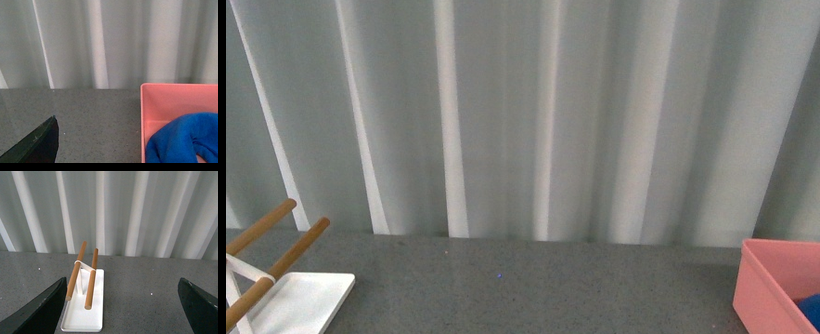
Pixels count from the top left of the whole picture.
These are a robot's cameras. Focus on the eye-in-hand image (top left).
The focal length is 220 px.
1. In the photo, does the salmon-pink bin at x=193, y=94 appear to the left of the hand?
No.
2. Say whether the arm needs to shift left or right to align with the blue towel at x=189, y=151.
Right.
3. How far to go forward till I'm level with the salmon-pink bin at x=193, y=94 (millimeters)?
334 millimeters.
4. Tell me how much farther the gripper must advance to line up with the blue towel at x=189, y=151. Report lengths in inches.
6.7 inches.
